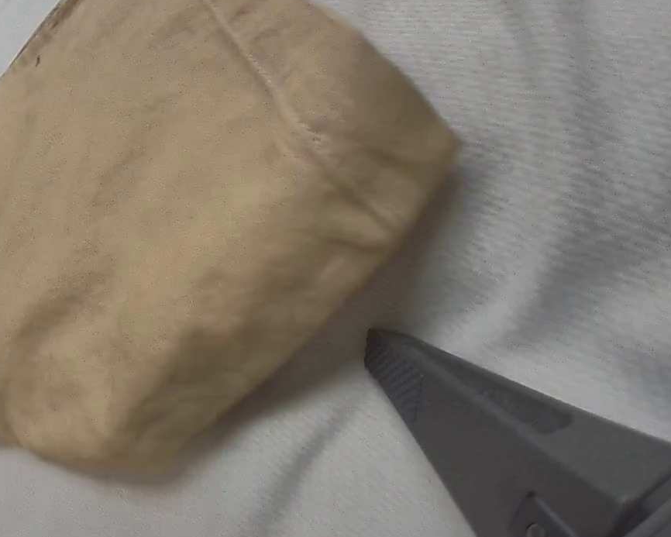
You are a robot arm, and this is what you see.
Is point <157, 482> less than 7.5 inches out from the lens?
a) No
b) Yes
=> b
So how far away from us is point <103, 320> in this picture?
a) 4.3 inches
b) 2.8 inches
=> a
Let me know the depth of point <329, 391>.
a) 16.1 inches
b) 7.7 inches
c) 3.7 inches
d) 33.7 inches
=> c
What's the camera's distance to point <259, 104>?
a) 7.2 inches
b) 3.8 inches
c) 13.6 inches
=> b
